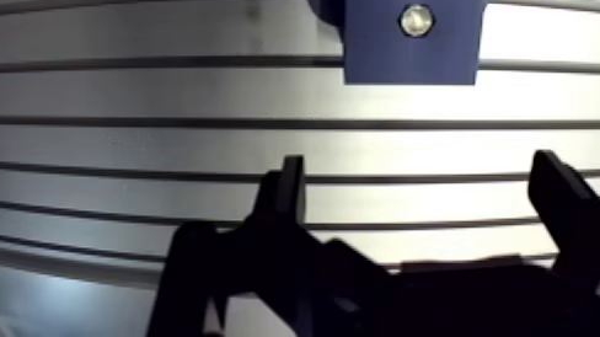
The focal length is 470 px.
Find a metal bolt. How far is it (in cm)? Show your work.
Position in the image: (416, 17)
Edges: (408, 35), (425, 6)
Size in the image = sqrt((425 - 408)^2 + (35 - 6)^2) = 34 px
Actual size: about 1.8 cm
Distance = focal length * actual size / size in the image = 470 * 1.8 / 34 = 24.9 cm
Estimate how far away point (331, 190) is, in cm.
37.7
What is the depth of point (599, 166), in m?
0.37
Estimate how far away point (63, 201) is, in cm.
38.5
